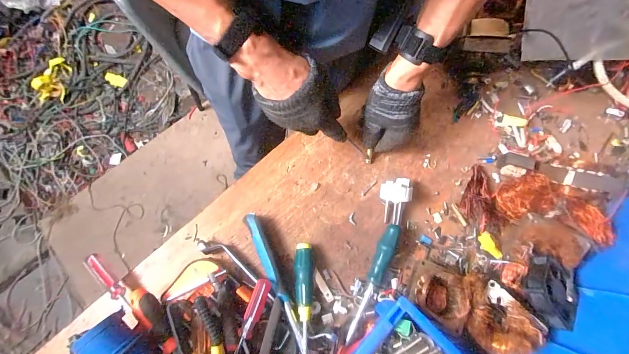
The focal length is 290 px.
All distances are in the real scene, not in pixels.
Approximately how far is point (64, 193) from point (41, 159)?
193mm

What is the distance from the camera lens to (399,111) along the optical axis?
417 mm

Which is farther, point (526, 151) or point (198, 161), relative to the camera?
point (198, 161)

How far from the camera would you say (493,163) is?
51.8 centimetres

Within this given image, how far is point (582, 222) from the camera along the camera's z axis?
44.5 cm

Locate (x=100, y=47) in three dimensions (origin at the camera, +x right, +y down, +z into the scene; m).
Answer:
(-1.089, -0.660, 1.483)

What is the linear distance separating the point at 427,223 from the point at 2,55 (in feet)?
6.601

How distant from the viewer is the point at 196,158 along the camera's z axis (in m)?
1.323

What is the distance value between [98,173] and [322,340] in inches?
51.51

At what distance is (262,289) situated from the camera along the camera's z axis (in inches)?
16.97

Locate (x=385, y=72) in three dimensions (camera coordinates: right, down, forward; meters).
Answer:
(0.101, -0.149, 0.414)

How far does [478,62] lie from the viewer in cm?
52.8

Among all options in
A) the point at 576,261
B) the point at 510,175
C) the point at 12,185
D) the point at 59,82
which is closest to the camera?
the point at 576,261

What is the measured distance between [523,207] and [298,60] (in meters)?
0.407

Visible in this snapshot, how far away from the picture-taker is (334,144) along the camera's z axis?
1.768ft

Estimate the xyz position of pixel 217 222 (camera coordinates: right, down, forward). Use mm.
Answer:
(-170, 80, 507)

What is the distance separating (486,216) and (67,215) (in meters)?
1.507

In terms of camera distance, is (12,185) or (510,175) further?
(12,185)

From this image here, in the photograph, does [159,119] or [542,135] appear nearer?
[542,135]

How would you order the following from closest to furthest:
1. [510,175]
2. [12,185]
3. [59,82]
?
1. [510,175]
2. [12,185]
3. [59,82]

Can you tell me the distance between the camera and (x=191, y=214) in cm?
124.5

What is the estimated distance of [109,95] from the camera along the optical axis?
1.417 meters

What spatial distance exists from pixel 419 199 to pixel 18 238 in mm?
1514
